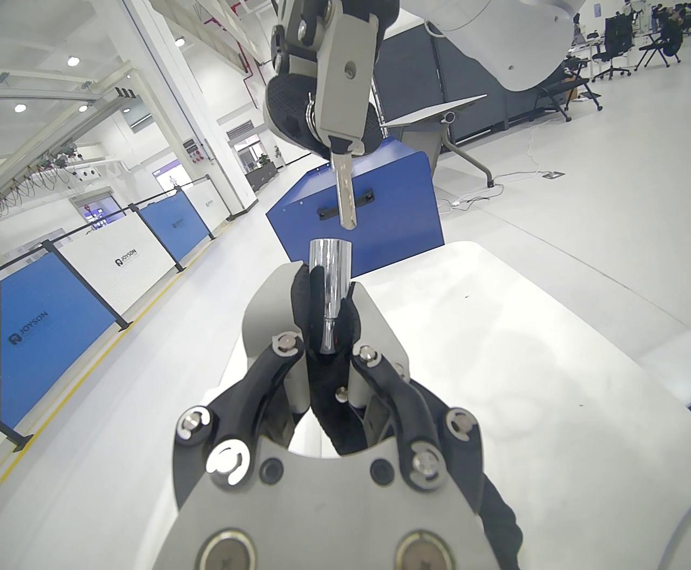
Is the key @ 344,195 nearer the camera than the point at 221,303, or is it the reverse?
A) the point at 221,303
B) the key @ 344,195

B

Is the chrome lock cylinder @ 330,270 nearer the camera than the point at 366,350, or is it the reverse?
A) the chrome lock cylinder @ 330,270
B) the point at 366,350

B

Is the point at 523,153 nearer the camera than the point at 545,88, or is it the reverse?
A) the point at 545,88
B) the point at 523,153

B

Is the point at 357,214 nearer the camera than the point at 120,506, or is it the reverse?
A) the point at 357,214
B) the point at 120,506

A

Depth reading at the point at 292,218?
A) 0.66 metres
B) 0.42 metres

A

